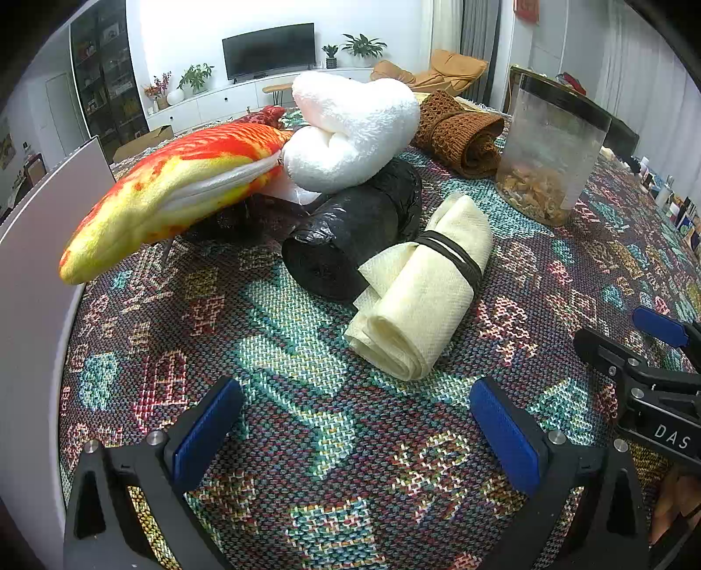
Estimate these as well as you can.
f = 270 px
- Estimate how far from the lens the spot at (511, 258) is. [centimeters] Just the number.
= 14.9
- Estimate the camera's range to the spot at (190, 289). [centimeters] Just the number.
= 13.5
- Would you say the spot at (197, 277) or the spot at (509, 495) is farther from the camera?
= spot at (197, 277)
